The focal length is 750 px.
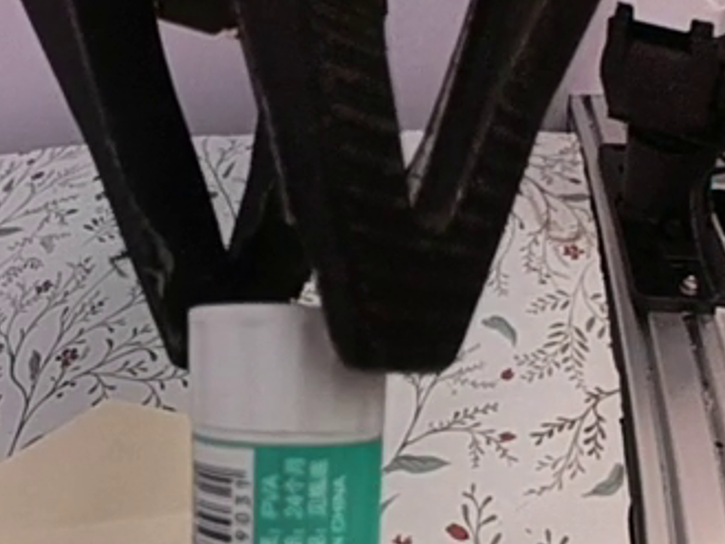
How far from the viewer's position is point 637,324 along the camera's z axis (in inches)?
16.36

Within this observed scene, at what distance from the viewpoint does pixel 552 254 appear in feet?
1.572

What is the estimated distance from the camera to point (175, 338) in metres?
0.094

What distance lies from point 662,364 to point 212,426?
35.8 centimetres

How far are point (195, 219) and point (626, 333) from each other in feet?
1.177

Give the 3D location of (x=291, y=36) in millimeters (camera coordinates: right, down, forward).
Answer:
(-6, -21, 65)

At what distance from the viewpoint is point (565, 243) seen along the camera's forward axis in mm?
486

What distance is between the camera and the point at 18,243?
1.831 ft

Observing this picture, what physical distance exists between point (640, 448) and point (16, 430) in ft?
1.098

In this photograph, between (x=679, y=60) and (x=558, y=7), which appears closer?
(x=558, y=7)

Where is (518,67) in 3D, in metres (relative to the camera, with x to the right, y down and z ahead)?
(0.018, -0.023, 0.082)

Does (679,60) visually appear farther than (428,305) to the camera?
Yes

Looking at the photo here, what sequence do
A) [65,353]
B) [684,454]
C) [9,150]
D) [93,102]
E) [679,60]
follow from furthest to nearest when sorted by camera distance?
[9,150] → [65,353] → [679,60] → [684,454] → [93,102]

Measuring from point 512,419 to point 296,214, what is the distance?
1.039 ft

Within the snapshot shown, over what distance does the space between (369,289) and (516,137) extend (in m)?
0.026

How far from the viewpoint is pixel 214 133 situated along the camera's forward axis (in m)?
0.729

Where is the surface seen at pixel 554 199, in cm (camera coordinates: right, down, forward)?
(13.9, -5.4, 53.2)

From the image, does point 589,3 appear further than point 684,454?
No

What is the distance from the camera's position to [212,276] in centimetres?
9.8

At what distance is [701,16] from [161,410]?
36.6cm

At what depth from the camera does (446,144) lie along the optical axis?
81 millimetres

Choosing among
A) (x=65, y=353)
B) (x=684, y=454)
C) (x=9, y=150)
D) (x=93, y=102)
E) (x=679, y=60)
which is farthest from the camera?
(x=9, y=150)

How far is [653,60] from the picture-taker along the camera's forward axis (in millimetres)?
398
